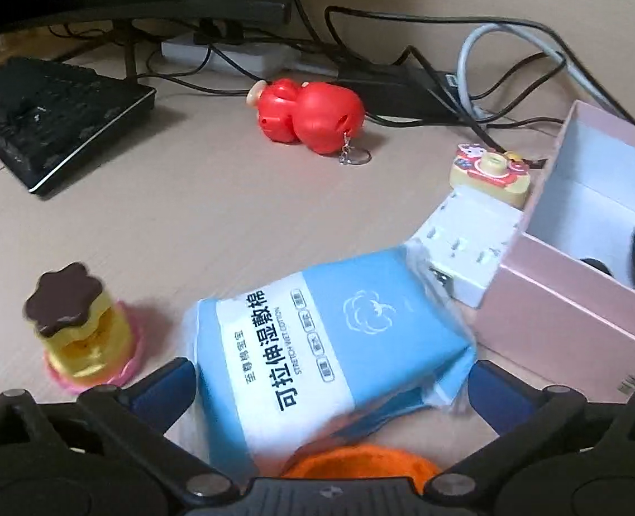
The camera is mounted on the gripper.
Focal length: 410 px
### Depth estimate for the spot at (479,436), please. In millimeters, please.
That's 150 millimeters.

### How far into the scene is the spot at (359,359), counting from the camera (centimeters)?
Around 12.2 centimeters.

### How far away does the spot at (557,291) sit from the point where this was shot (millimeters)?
Looks like 140 millimeters.

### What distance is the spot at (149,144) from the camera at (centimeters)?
Roughly 31.6 centimeters.

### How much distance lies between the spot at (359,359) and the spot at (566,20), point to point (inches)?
It's about 13.0 inches.

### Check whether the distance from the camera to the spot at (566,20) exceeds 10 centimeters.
yep

